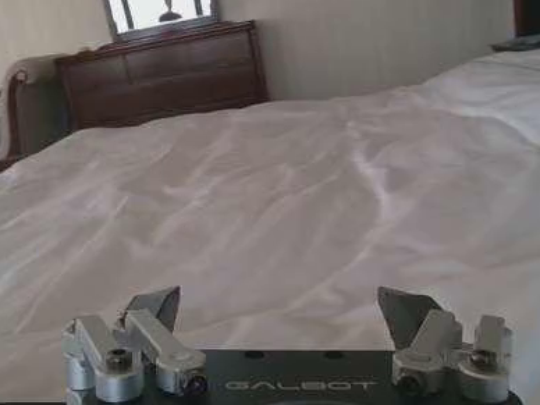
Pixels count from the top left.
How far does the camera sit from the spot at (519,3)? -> 10.2 ft
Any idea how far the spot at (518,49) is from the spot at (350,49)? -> 4.9 ft
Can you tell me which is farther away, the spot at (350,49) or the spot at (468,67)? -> The spot at (350,49)
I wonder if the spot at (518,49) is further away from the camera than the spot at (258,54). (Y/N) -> N
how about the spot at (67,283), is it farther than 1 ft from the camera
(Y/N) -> Y
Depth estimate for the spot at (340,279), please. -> 1.7 ft
